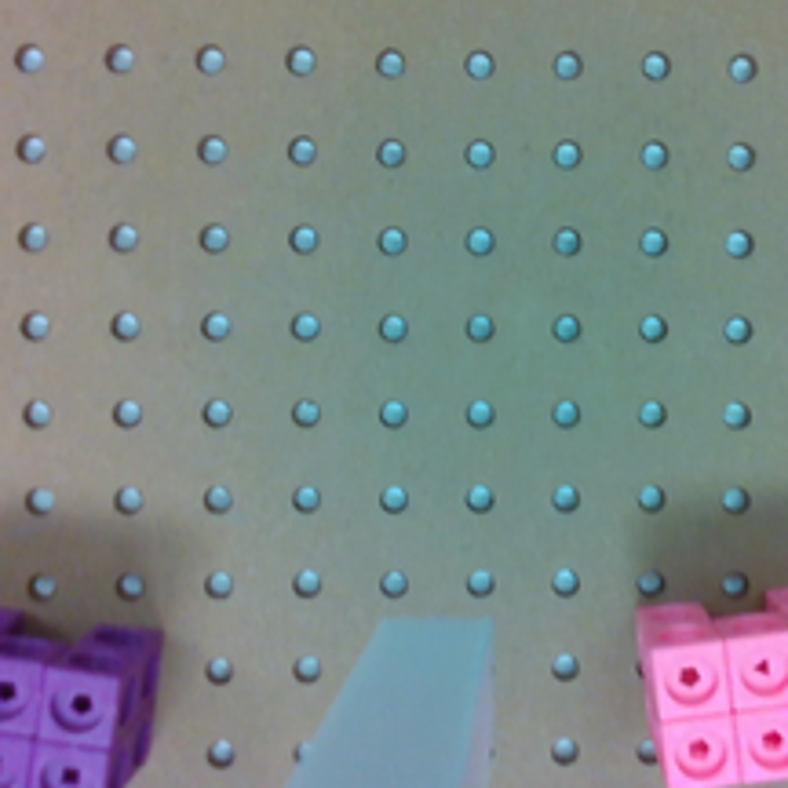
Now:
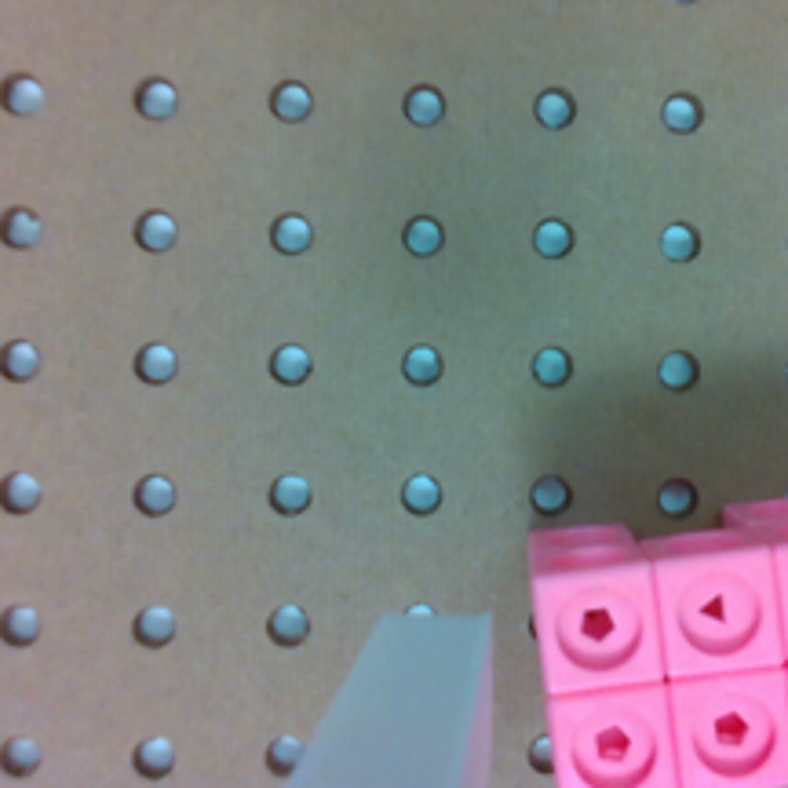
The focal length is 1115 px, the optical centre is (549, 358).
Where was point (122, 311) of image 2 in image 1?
[373, 466]
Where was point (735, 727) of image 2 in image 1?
[775, 739]
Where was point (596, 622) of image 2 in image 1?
[688, 675]
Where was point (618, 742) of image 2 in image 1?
[701, 747]
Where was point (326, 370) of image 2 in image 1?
[503, 503]
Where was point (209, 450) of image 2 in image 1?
[429, 555]
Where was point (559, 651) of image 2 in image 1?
[666, 693]
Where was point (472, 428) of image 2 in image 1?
[599, 539]
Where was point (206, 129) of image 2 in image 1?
[426, 347]
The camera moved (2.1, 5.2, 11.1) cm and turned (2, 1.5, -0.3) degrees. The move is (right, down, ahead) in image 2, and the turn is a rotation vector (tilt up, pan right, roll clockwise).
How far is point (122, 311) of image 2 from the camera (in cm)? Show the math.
Same point in image 1: (373, 466)
Lens distortion: small
With the camera's turn undone = (373, 466) rotated by (-2, -1.5, 0.3) degrees = (342, 505)
Parallax in x = 342 - 122 = 220 px
Pixels from centre = 342 - 549 = -207 px
Depth = (focal length * move right - pixels from centre * move ahead) / parallax = (1115 * 2.1 - (-207) * 11.1) / 220 = (2341.5 - (-2297.7)) / 220 = 4639.2 / 220 = 21.1 cm
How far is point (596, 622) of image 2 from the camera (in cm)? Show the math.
Same point in image 1: (688, 675)
Lens distortion: small
With the camera's turn undone = (688, 675) rotated by (-2, -1.5, 0.3) degrees = (658, 717)
Parallax in y = 717 - 622 = 95 px
Pixels from centre = 717 - 358 = 359 px
Depth = (focal length * move down - pixels from centre * move ahead) / parallax = (1115 * 5.2 - 359 * 11.1) / 95 = (5798 - 3984.9) / 95 = 1813.1 / 95 = 19.1 cm
